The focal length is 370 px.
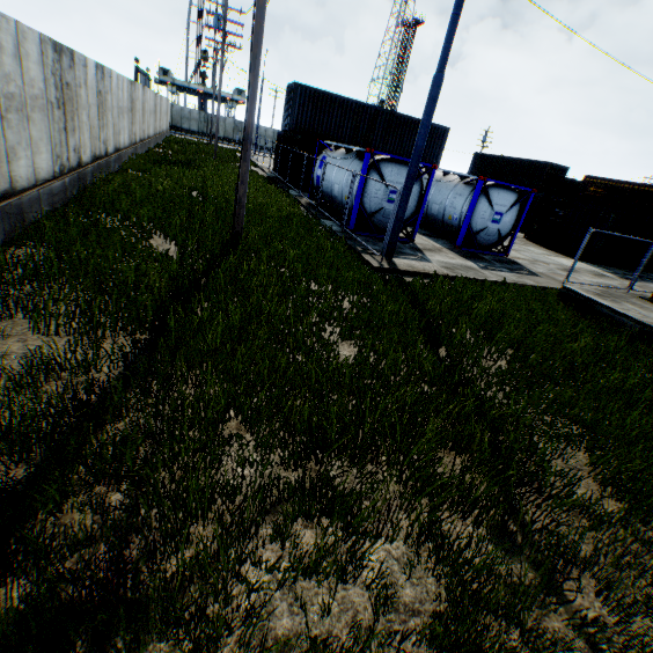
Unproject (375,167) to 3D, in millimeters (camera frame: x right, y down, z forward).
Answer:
(1841, -5897, 13632)

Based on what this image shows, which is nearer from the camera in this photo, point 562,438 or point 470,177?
point 562,438

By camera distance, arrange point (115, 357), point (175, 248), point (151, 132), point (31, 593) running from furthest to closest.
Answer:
point (151, 132) > point (175, 248) > point (115, 357) > point (31, 593)

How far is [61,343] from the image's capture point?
4882 millimetres

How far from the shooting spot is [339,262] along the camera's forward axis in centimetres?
998

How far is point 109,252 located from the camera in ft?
23.2

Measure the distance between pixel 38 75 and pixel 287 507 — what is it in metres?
10.2

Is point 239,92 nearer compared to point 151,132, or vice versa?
point 151,132

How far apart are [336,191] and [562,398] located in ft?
42.1

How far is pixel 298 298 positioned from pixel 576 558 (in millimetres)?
5552

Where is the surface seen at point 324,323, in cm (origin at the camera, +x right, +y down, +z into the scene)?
(-2, -5, 635)

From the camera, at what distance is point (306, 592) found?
2.77m

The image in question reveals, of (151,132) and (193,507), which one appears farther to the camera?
(151,132)

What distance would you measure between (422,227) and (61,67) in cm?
1568

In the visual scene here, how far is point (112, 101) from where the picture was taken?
14.7m

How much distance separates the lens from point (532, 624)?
8.51ft

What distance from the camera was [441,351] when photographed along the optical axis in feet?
20.7

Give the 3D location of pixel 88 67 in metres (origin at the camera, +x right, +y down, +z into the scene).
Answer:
(-7.17, -7.83, 11.39)

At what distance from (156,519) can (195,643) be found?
0.96 meters

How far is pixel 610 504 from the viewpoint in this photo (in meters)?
4.19

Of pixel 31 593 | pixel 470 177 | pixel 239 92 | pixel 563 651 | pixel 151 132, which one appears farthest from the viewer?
pixel 239 92

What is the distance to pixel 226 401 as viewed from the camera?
13.4 ft

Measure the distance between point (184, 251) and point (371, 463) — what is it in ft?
18.9
